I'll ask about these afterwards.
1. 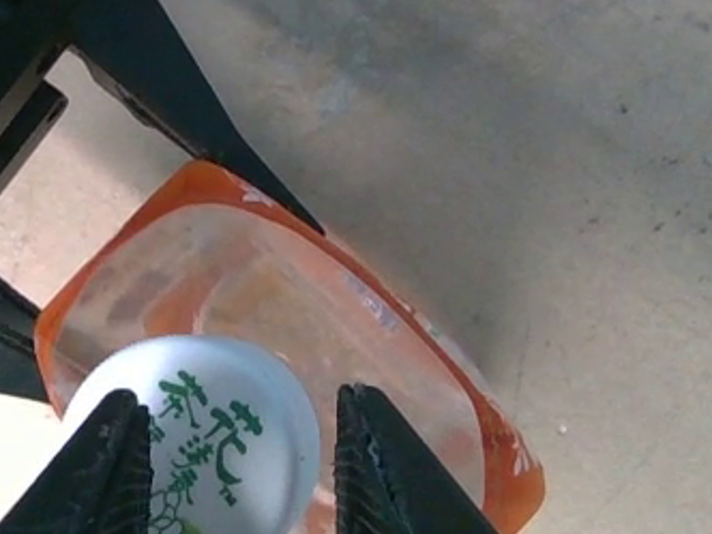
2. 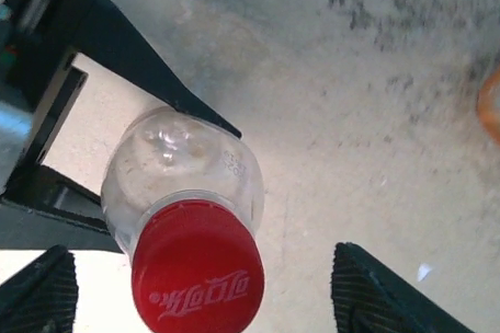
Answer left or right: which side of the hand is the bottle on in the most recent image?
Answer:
Left.
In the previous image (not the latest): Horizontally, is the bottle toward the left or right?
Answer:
Left.
